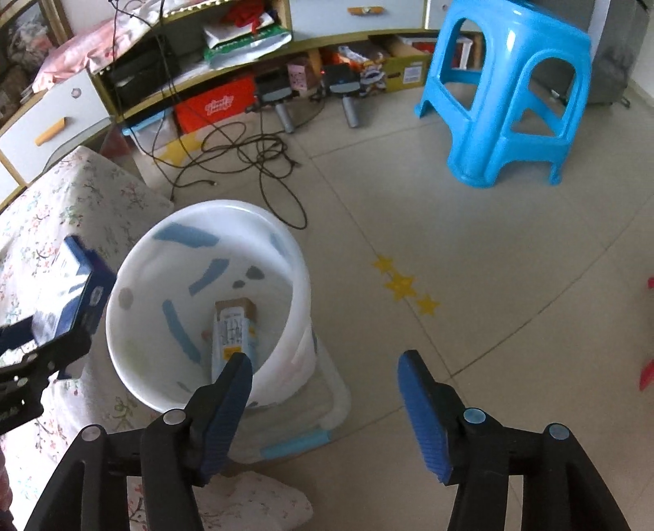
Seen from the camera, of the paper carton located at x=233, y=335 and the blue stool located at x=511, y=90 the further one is the blue stool.
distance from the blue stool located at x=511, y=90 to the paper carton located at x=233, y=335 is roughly 66.4 centimeters
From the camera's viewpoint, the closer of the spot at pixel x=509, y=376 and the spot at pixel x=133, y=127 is the spot at pixel x=509, y=376.
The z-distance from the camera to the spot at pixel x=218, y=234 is 28.2 centimeters.
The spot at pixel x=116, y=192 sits 34.9 centimeters from the camera.
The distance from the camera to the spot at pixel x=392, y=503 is 35.1 centimeters.
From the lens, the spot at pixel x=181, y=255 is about 28.0 centimeters away.
